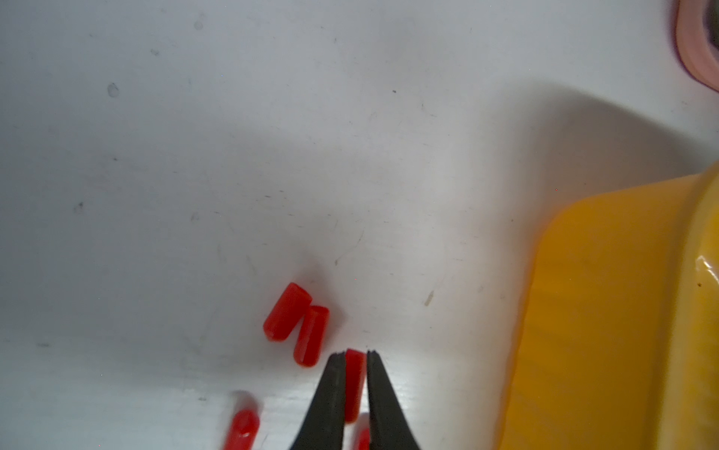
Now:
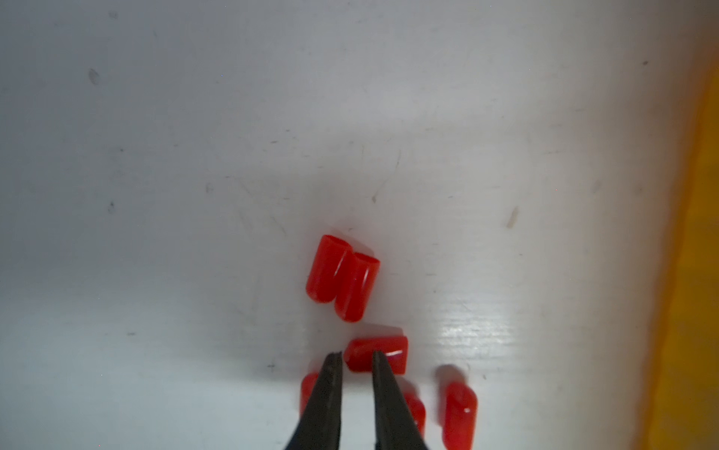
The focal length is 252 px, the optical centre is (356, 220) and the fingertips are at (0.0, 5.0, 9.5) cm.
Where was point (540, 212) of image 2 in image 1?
[446, 298]
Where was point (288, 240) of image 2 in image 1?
[257, 280]
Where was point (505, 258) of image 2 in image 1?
[420, 328]
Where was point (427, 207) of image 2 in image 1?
[373, 278]
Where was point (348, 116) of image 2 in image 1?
[331, 195]
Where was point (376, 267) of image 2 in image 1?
[327, 317]
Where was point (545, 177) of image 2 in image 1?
[452, 274]
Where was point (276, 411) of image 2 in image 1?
out of view
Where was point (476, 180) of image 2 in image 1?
[410, 266]
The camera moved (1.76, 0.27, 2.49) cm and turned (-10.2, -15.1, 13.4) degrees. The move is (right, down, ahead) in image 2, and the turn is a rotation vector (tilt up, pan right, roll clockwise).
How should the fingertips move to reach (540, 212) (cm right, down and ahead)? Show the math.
Same point in image 1: (446, 298)
Lens distortion: small, but non-square pixels can throw off triangulation
Depth ≈ 8.9 cm
Right of the camera = (x − centre x) × depth / focal length = (540 − 356) × 8.9 / 252 = 6.5 cm
Down from the camera = (y − centre y) × depth / focal length = (212 − 220) × 8.9 / 252 = -0.3 cm
Offset = (right, down, depth) − fingertips = (6.5, -0.3, 8.9) − (0.0, 5.0, 9.5) = (6.5, -5.3, -0.6) cm
If I closed now, would that point be between the fingertips? no
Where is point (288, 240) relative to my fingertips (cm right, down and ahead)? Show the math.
Same point in image 1: (257, 280)
Lens distortion: small
With the camera's turn undone = (257, 280) rotated by (10.2, 15.1, -13.4) degrees = (339, 244)
Parallax in x = 339 − 288 = 51 px
Pixels from centre = 339 − 356 = -17 px
Depth = (focal length × move right − pixels from centre × move ahead) / parallax = (252 × 1.76 − (-17) × 2.49) / 51 = (443.52 − (-42.33)) / 51 = 485.85 / 51 = 9.5 cm
Right of the camera = (x − centre x) × depth / focal length = (288 − 356) × 9.5 / 252 = -2.6 cm
Down from the camera = (y − centre y) × depth / focal length = (240 − 220) × 9.5 / 252 = 0.8 cm
Offset = (right, down, depth) − fingertips = (-2.6, 0.8, 9.5) − (0.0, 5.0, 9.5) = (-2.6, -4.2, 0.0) cm
If I closed now, would that point be between the fingertips? no
